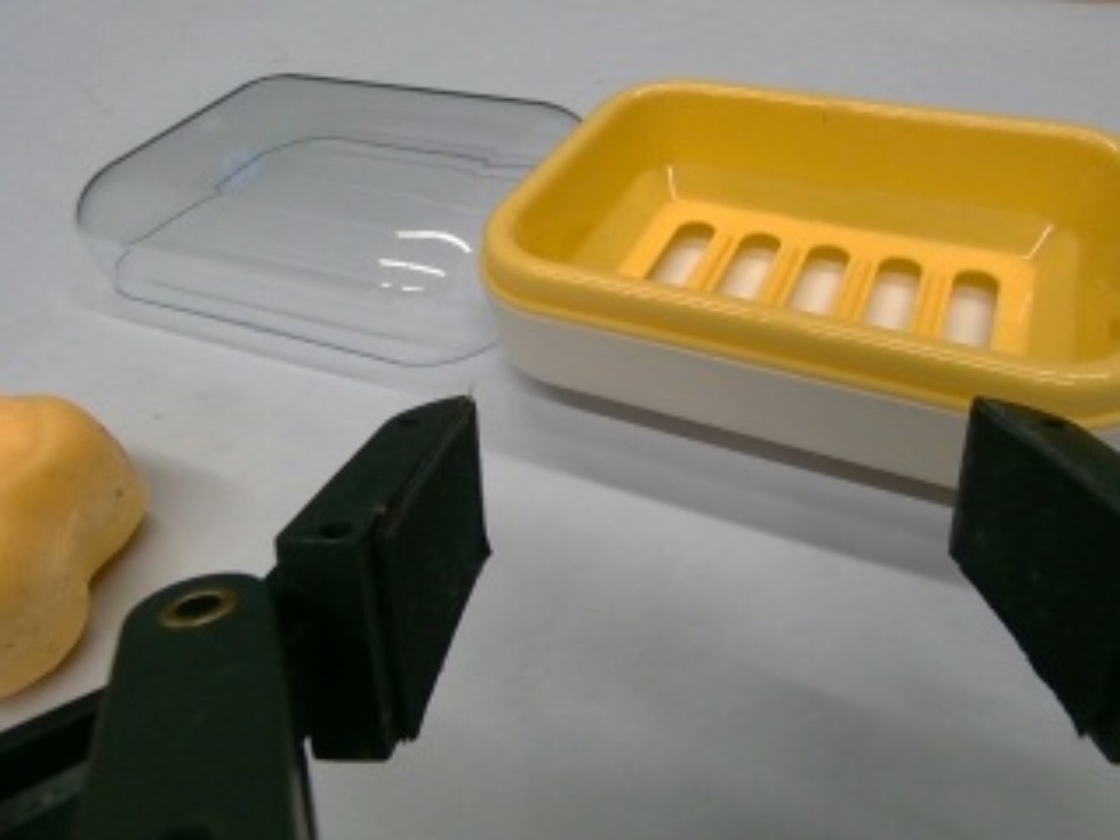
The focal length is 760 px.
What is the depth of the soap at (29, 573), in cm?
12.7
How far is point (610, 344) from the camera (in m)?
0.145
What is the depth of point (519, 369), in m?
0.179
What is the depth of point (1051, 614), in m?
0.082
